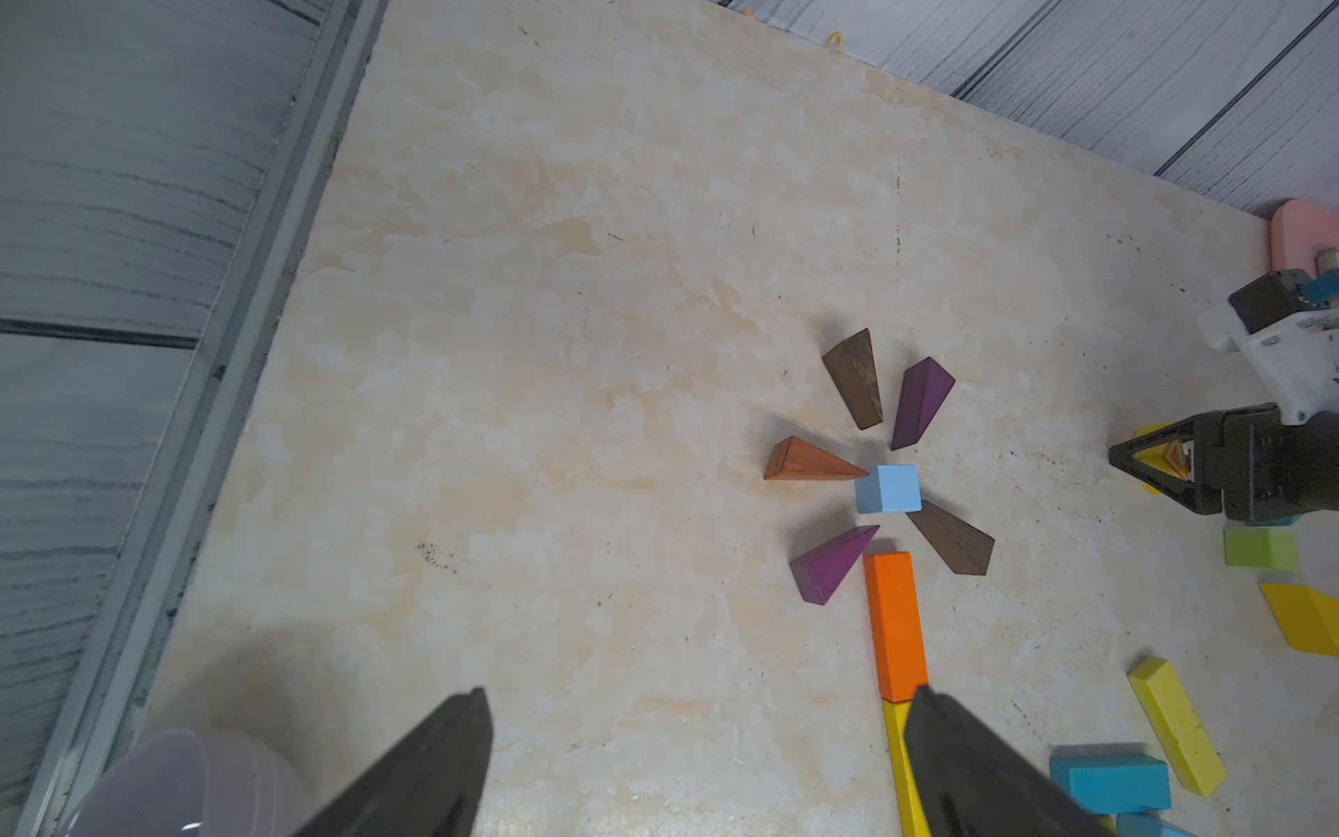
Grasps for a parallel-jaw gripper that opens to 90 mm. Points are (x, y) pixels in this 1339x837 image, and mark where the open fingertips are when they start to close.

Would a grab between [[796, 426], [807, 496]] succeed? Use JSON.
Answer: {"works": true}

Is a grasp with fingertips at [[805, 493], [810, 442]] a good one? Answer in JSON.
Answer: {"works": true}

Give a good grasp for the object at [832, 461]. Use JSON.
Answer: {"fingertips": [[806, 432], [810, 495]]}

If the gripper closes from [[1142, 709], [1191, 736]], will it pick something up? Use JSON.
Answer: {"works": false, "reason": "too_narrow"}

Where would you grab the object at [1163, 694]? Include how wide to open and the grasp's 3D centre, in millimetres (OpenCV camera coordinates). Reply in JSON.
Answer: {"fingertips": [[1126, 728], [1177, 662]], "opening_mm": 73, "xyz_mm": [357, 178, 356]}

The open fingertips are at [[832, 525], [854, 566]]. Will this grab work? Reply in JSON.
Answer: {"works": true}

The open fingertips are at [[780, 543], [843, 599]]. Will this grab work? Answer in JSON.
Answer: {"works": true}

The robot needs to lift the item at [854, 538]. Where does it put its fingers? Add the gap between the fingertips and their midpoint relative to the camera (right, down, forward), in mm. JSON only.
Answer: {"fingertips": [[809, 522], [853, 582]], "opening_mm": 48, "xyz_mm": [98, 68, 317]}

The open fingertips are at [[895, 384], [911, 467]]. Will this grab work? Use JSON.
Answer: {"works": false, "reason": "slips"}

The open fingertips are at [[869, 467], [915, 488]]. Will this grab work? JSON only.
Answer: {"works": false, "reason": "misses"}

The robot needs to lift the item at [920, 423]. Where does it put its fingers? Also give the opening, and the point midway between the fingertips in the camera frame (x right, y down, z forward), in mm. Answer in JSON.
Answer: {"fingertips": [[889, 401], [938, 421]], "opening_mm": 42, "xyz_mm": [170, -22, 349]}

